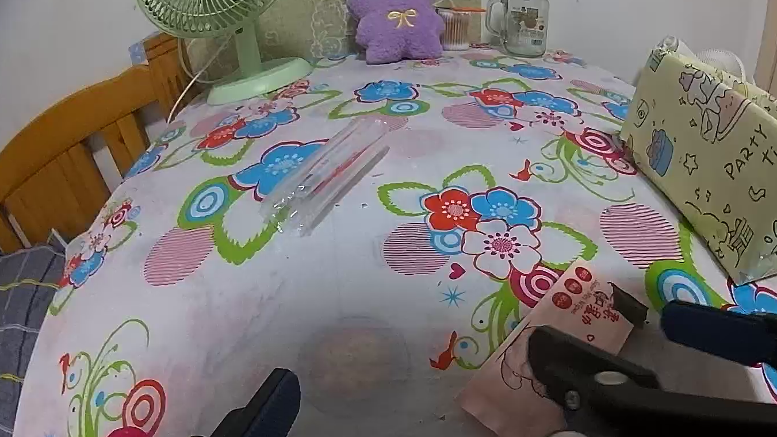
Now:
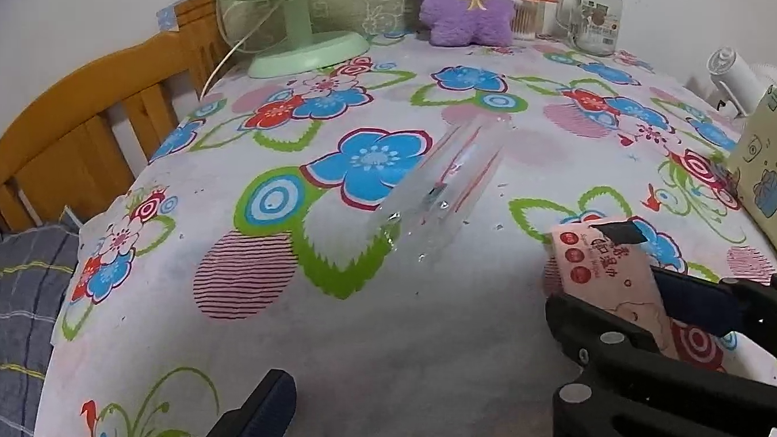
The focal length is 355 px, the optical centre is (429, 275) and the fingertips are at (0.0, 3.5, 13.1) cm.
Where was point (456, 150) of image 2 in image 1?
[329, 148]
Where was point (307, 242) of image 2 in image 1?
[223, 229]
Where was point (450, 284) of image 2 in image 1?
[312, 249]
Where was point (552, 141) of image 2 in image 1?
[439, 135]
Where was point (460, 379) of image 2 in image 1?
[302, 313]
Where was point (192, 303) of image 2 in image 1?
[142, 278]
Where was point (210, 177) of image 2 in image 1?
[165, 189]
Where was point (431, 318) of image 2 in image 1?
[292, 272]
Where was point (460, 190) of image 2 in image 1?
[323, 178]
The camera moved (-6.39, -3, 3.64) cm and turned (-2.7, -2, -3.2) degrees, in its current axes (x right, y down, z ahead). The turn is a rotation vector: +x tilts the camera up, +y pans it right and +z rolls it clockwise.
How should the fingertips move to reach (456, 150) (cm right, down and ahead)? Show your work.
Same point in image 1: (329, 148)
Lens distortion: too large to triangulate
Depth ≈ 18.3 cm
Right of the camera ≈ 1.5 cm
Down from the camera ≈ -6.7 cm
Offset = (right, down, depth) - fingertips = (1.5, -6.7, 18.3) - (0.0, 3.5, 13.1) = (1.5, -10.2, 5.2) cm
Would closing now pinch that exact spot? no
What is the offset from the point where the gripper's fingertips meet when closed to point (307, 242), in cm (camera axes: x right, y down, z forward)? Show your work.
Same point in image 1: (223, 229)
Lens distortion: too large to triangulate
Depth ≈ 16.6 cm
Right of the camera ≈ -5.9 cm
Down from the camera ≈ -1.6 cm
Offset = (right, down, depth) - fingertips = (-5.9, -1.6, 16.6) - (0.0, 3.5, 13.1) = (-5.9, -5.1, 3.5) cm
Would closing now pinch that exact spot? no
